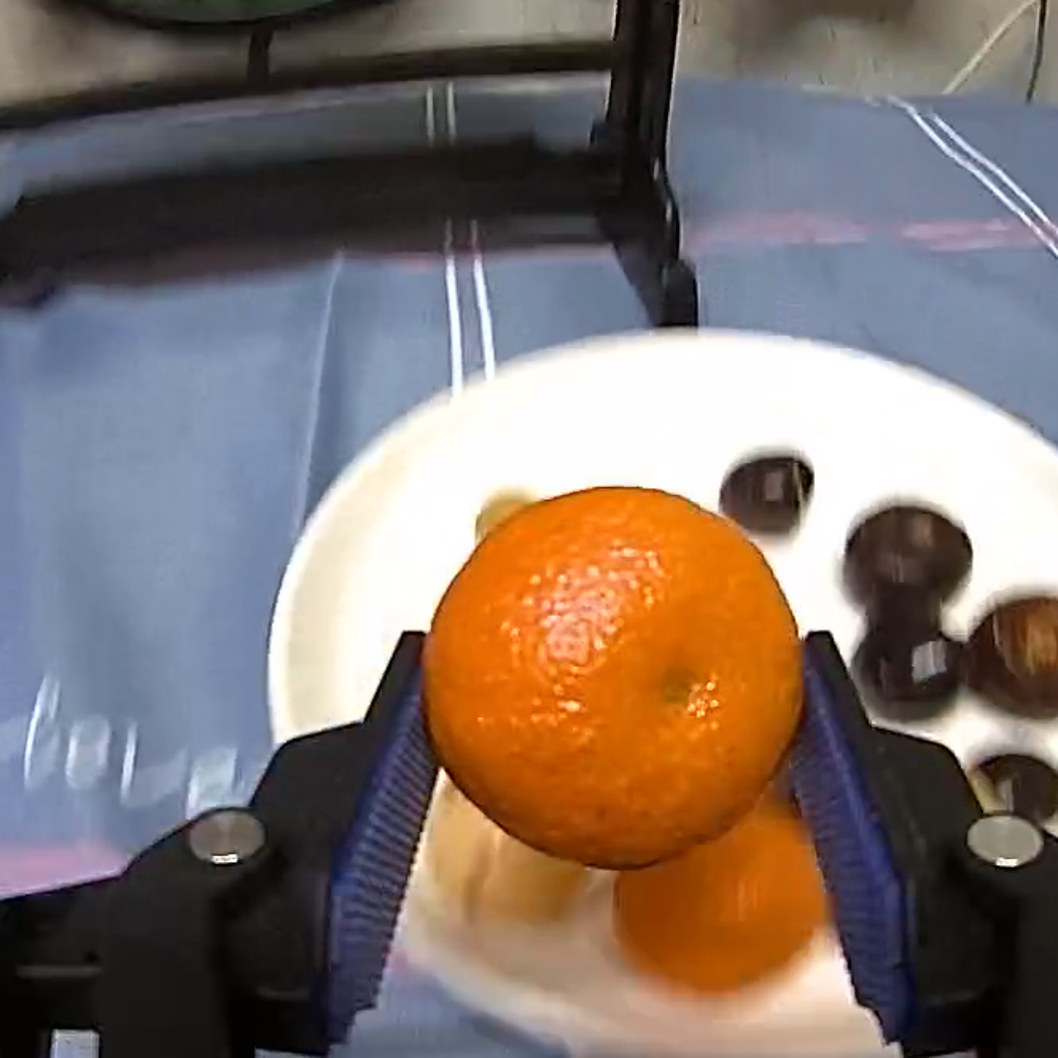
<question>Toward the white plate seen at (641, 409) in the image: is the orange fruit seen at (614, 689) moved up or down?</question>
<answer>up</answer>
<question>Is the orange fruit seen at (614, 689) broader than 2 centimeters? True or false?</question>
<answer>true</answer>
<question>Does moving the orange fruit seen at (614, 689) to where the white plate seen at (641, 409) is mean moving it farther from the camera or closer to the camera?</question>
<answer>farther</answer>
